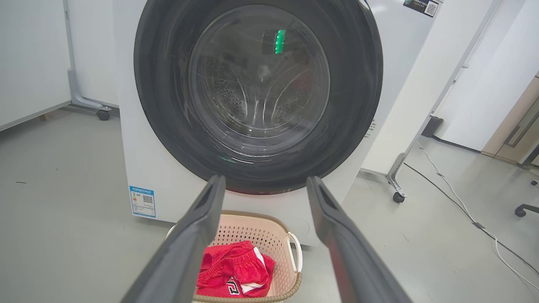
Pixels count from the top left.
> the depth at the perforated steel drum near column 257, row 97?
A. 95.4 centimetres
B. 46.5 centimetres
B
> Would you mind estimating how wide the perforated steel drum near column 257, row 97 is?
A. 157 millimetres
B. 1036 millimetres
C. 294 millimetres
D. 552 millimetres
C
